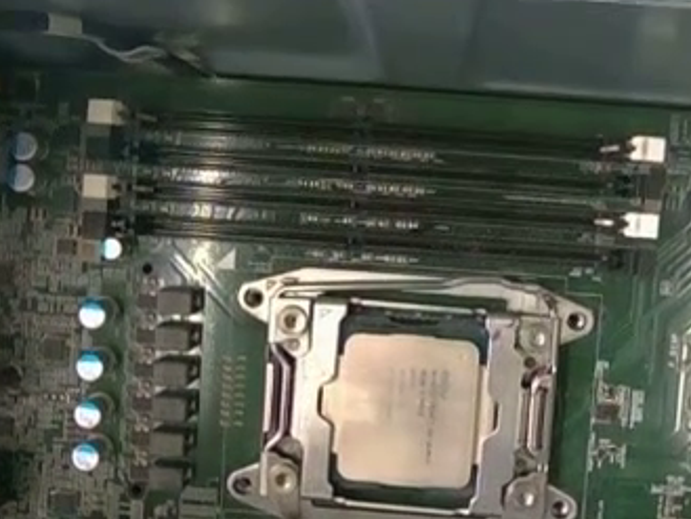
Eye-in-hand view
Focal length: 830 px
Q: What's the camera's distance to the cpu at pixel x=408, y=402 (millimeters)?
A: 239 mm
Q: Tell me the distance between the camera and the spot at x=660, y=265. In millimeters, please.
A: 237 mm
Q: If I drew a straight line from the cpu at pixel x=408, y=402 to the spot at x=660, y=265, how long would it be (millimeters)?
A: 84 mm
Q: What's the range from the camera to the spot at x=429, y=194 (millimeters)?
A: 241 mm
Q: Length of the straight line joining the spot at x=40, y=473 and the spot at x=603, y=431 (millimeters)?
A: 170 mm
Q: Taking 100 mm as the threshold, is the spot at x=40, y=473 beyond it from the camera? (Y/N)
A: Y
